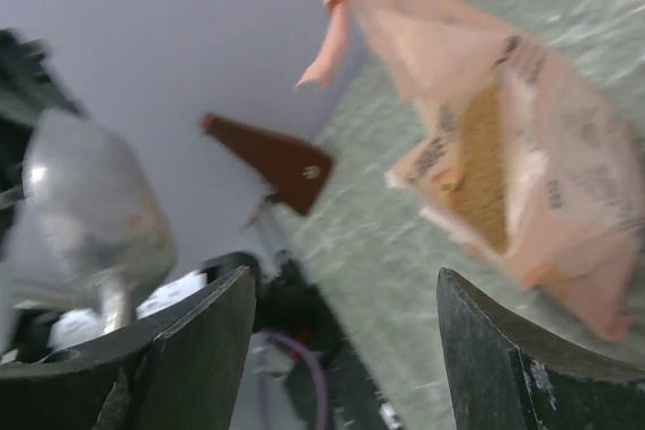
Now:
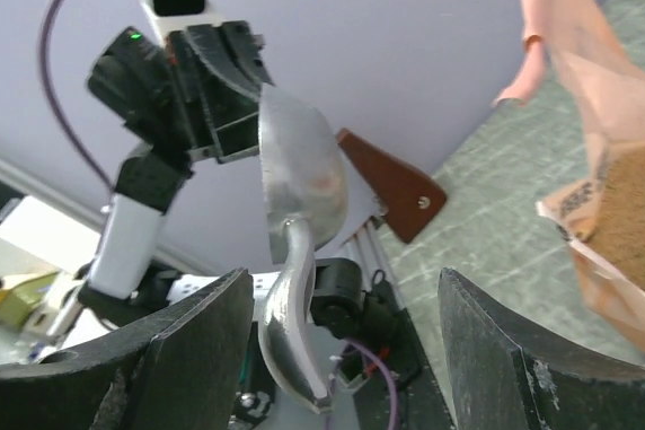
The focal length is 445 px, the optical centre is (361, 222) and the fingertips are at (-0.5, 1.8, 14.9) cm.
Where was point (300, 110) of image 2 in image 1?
[83, 144]
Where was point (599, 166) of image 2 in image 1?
[439, 122]
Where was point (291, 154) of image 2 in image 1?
[77, 204]
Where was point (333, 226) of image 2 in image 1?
[163, 258]
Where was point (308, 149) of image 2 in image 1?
[99, 193]
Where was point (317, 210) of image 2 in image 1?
[135, 252]
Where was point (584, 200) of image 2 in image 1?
[439, 154]
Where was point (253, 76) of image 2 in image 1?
[39, 97]
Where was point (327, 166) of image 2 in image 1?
[130, 204]
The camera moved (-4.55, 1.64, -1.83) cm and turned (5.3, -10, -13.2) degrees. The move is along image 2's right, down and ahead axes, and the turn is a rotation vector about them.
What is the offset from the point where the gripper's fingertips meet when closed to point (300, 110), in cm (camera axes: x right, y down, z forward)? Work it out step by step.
Match in image 1: (83, 144)
Lens distortion: small
With the camera's turn undone = (83, 144) rotated by (-5.3, 10, 13.2) degrees = (202, 143)
Disparity in x = 202 - 300 = -98 px
Pixels from centre = 202 - 361 = -159 px
Depth = (focal length * move right - pixels from centre * move ahead) / disparity = (445 * (-4.55) - (-159) * (-1.83)) / (-98) = (-2024.75 - 290.97) / (-98) = -2315.72 / (-98) = 23.6 cm
Right of the camera = (x - centre x) * depth / focal length = (300 - 361) * 23.6 / 445 = -3.2 cm
Down from the camera = (y - centre y) * depth / focal length = (110 - 222) * 23.6 / 445 = -5.9 cm
Offset = (right, down, depth) - fingertips = (-3.2, -5.9, 23.6) - (-0.5, 1.8, 14.9) = (-2.7, -7.7, 8.7) cm
Between the fingers? no
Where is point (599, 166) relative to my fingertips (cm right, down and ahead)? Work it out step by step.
Match in image 1: (439, 122)
Lens distortion: small
With the camera's turn undone = (439, 122) rotated by (-5.3, 10, 13.2) degrees = (537, 190)
Disparity in x = 537 - 599 = -62 px
Pixels from centre = 537 - 361 = 176 px
Depth = (focal length * move right - pixels from centre * move ahead) / disparity = (445 * (-4.55) - 176 * (-1.83)) / (-62) = (-2024.75 - (-322.08)) / (-62) = -1702.67 / (-62) = 27.5 cm
Right of the camera: about 14.9 cm
Down from the camera: about -3.5 cm
Offset = (right, down, depth) - fingertips = (14.9, -3.5, 27.5) - (-0.5, 1.8, 14.9) = (15.4, -5.3, 12.6) cm
Between the fingers? no
